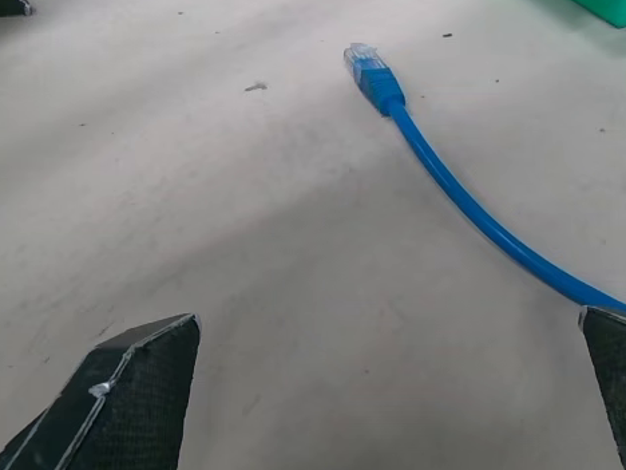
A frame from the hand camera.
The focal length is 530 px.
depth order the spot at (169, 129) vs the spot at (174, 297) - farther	the spot at (169, 129)
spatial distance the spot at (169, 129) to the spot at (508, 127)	11.5 cm
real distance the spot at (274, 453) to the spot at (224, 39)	18.2 cm
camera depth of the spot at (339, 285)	13.1 cm
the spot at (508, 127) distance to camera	16.0 cm
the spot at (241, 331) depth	12.6 cm
